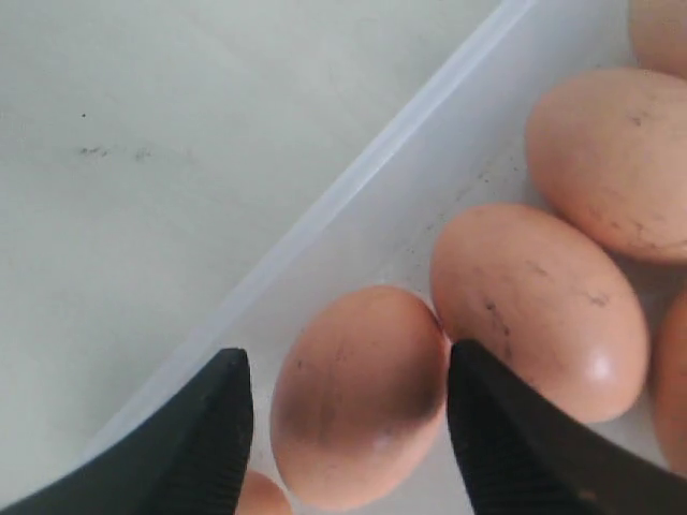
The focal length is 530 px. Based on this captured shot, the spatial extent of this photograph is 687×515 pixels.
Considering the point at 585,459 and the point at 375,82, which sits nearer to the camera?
the point at 585,459

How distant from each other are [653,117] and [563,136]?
0.75 inches

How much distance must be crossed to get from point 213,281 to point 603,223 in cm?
12.9

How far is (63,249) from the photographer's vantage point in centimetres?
21.4

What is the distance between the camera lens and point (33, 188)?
0.739ft

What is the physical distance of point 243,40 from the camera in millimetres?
212

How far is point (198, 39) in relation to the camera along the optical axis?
21.8cm

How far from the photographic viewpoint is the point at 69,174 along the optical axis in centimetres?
22.2

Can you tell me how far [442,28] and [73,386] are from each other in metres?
0.188

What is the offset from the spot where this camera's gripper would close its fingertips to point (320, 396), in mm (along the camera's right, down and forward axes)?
(-6, 2, -1)

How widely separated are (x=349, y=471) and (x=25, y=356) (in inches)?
6.12

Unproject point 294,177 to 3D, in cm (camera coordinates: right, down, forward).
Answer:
(-1.7, -2.2, 19.2)

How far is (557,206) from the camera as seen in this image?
13.6cm

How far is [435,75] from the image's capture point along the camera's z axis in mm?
186

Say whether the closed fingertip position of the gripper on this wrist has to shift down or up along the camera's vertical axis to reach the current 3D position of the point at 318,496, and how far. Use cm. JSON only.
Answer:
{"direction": "down", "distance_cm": 2.5}

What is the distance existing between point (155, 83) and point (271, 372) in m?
0.128

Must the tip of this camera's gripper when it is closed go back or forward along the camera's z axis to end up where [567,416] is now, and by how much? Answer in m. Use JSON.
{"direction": "back", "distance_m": 0.036}

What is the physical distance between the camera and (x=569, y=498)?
0.062 m

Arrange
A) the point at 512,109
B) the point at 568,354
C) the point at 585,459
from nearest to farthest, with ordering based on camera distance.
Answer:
1. the point at 585,459
2. the point at 568,354
3. the point at 512,109

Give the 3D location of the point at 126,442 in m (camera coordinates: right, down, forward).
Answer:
(-0.032, 0.031, 0.080)

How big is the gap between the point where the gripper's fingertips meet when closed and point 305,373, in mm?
11

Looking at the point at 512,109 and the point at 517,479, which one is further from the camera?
the point at 512,109

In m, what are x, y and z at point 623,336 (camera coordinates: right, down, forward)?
(0.058, 0.021, 0.111)

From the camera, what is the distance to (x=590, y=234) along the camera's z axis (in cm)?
13.1

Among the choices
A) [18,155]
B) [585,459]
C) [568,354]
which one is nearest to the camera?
[585,459]

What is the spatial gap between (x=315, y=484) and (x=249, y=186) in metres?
0.111

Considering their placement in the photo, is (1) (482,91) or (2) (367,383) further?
(1) (482,91)
